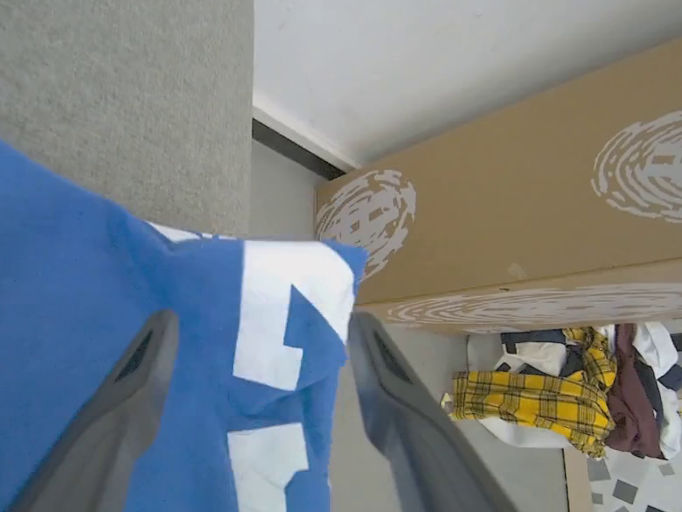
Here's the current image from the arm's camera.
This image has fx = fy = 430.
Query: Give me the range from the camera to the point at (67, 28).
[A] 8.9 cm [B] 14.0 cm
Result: B
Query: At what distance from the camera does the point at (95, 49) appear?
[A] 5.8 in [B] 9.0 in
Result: A
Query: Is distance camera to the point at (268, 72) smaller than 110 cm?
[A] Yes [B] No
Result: A
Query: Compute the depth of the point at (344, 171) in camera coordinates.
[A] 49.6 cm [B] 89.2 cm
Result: B
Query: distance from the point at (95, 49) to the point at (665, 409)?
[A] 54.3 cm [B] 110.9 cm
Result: B
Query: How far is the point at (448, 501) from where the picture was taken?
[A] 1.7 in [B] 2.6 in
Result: B
